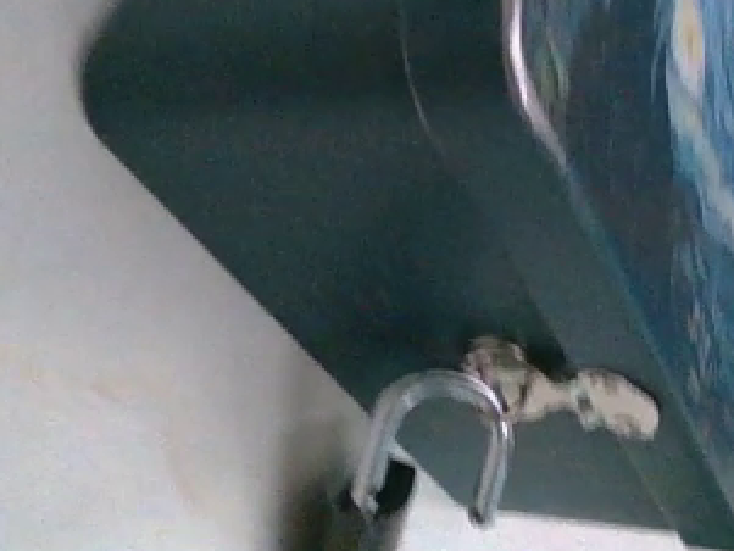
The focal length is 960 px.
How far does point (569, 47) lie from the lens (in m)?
0.12

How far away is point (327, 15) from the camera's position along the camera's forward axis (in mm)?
124

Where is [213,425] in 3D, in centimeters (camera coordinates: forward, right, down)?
(17.6, -2.7, 2.7)

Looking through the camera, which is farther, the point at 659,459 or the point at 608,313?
the point at 659,459

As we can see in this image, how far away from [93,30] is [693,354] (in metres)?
0.12

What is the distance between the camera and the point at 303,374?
198mm

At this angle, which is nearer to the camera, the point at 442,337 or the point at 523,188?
the point at 523,188

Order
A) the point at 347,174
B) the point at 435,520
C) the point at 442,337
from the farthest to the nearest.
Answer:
the point at 435,520 > the point at 442,337 > the point at 347,174

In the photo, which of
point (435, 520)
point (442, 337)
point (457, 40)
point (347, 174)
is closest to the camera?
point (457, 40)

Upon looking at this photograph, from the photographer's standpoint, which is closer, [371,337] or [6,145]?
[6,145]

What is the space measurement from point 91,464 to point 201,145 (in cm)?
5.3

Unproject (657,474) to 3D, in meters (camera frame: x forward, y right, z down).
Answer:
(0.190, 0.057, 0.039)

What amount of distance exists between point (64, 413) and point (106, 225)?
0.097 feet

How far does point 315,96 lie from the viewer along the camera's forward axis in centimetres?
12.6

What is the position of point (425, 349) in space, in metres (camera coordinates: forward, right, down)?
(0.179, 0.011, 0.014)

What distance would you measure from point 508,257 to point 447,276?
1.4 centimetres

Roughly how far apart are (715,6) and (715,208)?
0.139 ft

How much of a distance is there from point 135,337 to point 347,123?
0.188 ft

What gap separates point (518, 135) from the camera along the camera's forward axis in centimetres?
11.6

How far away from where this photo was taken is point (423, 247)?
0.485 feet

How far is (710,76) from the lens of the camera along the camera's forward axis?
187 mm

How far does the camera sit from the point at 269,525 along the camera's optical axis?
19.0 centimetres

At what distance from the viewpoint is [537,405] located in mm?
174
